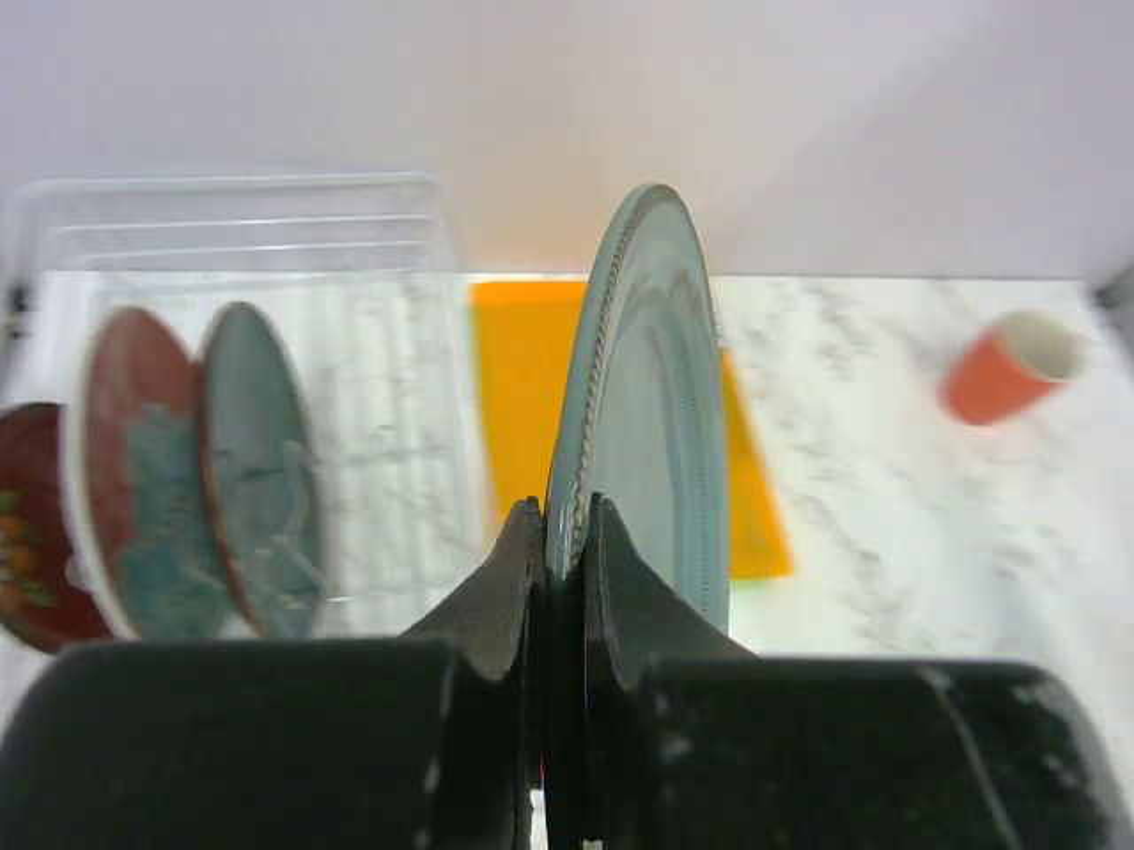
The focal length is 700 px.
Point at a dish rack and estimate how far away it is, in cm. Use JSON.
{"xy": [341, 255], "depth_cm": 63.8}
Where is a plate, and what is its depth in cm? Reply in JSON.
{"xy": [640, 441], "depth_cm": 21.3}
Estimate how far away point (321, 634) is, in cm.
49.4
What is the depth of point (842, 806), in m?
0.03
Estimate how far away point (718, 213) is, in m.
0.65
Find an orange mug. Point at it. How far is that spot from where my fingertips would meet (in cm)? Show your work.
Where the fingertips would meet: at (569, 514), depth ≈ 14.9 cm
Orange mug: at (1025, 355), depth ≈ 63.5 cm
Ahead = object depth − fingertip depth = 63.5 − 14.9 = 48.6 cm
Right of the fingertips ≈ 41.6 cm
Down from the fingertips ≈ -8.6 cm
Total distance = √(ahead² + right² + down²) = √(48.6² + 41.6² + (-8.6)²) = 64.5 cm
